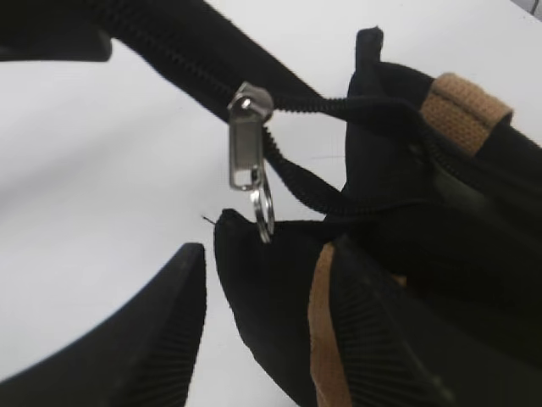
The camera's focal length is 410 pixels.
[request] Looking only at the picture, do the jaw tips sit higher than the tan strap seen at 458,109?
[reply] no
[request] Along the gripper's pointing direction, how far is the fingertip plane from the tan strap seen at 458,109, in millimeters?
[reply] 54 mm
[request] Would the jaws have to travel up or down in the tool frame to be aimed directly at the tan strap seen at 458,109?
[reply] up
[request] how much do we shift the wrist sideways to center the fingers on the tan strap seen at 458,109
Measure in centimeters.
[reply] 7.3 cm right
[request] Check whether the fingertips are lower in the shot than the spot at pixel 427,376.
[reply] no
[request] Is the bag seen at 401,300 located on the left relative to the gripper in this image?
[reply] no
